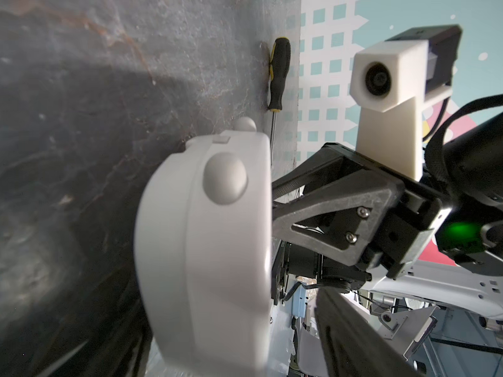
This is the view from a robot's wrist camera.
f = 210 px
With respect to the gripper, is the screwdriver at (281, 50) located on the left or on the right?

right

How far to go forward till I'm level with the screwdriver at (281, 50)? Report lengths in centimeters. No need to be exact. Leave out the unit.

23

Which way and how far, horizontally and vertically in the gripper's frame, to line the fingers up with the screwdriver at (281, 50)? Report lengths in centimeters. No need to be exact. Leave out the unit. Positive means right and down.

[6, -11]

